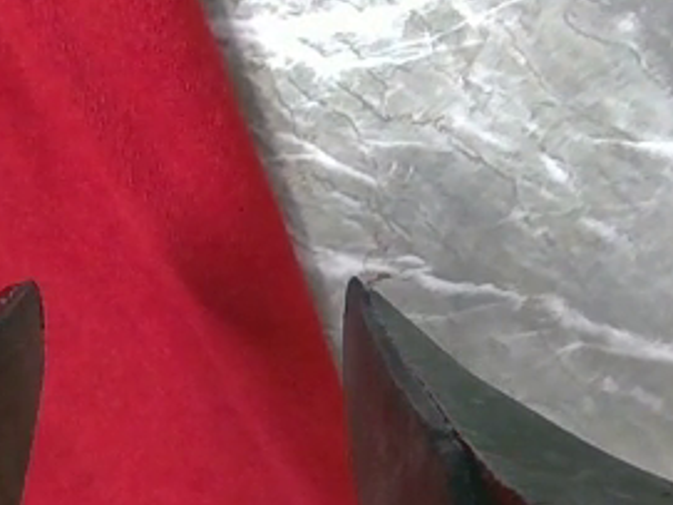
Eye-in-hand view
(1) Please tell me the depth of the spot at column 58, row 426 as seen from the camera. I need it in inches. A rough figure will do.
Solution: ~8 in
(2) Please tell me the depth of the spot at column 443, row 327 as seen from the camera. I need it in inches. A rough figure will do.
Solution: ~7 in
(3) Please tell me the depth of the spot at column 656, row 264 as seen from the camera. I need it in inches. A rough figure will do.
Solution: ~7 in
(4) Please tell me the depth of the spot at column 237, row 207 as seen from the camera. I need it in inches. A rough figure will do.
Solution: ~7 in
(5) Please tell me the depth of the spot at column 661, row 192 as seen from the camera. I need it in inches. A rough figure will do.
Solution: ~6 in
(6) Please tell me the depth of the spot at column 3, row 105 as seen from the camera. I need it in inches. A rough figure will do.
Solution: ~7 in
